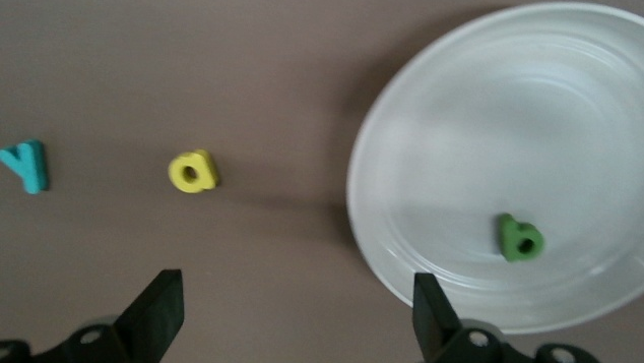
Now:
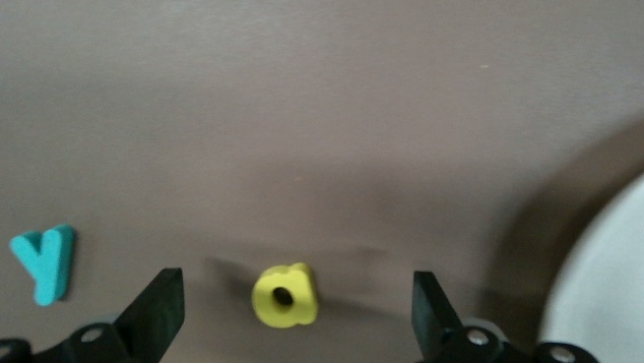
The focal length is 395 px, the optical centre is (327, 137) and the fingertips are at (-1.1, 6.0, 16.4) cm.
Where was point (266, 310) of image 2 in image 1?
[180, 182]
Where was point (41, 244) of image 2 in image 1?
[18, 153]
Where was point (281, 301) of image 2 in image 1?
[189, 174]
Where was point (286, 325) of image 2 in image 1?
[195, 191]
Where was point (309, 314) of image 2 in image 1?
[210, 183]
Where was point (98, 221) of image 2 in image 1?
[56, 134]
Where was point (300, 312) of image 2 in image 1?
[203, 182]
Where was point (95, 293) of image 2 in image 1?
[68, 183]
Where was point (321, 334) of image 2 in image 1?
[221, 195]
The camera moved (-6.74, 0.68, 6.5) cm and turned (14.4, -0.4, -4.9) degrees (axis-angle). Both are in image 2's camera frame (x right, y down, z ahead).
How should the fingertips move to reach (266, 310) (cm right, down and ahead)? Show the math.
Match in image 1: (180, 182)
Lens distortion: small
With the camera's turn undone = (180, 182) rotated by (-14.4, 0.4, 4.9) degrees = (167, 274)
Parallax in x = 167 - 266 = -99 px
Pixels from centre = 167 - 327 = -160 px
Depth = (focal length · move right - pixels from centre · move ahead) / parallax = (395 · (-6.74) - (-160) · 6.5) / (-99) = (-2662.3 - (-1040)) / (-99) = -1622.3 / (-99) = 16.4 cm
Right of the camera = (x - centre x) · depth / focal length = (266 - 327) · 16.4 / 395 = -2.5 cm
Down from the camera = (y - centre y) · depth / focal length = (310 - 137) · 16.4 / 395 = 7.2 cm
Offset = (right, down, depth) - fingertips = (-2.5, 7.2, 16.4) - (-1.1, 6.0, 16.4) = (-1.4, 1.2, 0.0) cm
Is that point where the fingertips would close? maybe
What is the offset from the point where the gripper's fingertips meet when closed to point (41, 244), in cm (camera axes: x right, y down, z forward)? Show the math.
Match in image 1: (18, 153)
Lens distortion: small
With the camera's turn undone = (18, 153) rotated by (-14.4, 0.4, 4.9) degrees = (7, 227)
Parallax in x = 7 - 41 = -34 px
Pixels from centre = 7 - 327 = -320 px
Depth = (focal length · move right - pixels from centre · move ahead) / parallax = (395 · (-6.74) - (-320) · 6.5) / (-34) = (-2662.3 - (-2080)) / (-34) = -582.3 / (-34) = 17.1 cm
Right of the camera ≈ -12.6 cm
Down from the camera ≈ 4.7 cm
Offset = (right, down, depth) - fingertips = (-12.6, 4.7, 17.1) - (-1.1, 6.0, 16.4) = (-11.5, -1.3, 0.7) cm
Is that point where the fingertips would close? no
